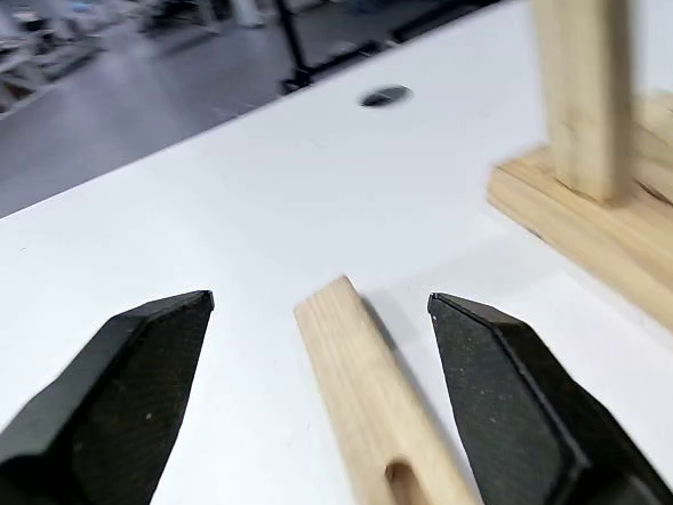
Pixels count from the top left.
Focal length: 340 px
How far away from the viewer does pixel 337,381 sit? approx. 151mm
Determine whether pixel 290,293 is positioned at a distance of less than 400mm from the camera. yes
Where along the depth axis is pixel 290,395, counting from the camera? approx. 174mm
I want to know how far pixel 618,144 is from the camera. approx. 165mm
